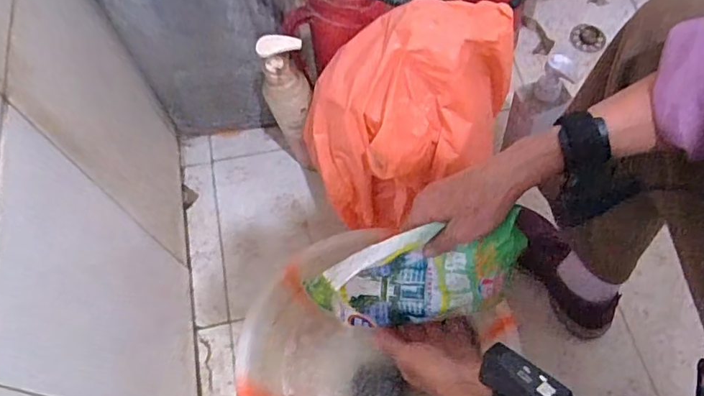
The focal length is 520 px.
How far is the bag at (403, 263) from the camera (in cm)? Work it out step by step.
Endpoints: (305, 290), (523, 250)
Physical span ≈ 21.1 cm
Span in pixels = √((523 - 305)² + (290 - 250)²) = 222 px
Depth = focal length × physical span / span in pixels = 520 × 21.1 / 222 = 49.4 cm
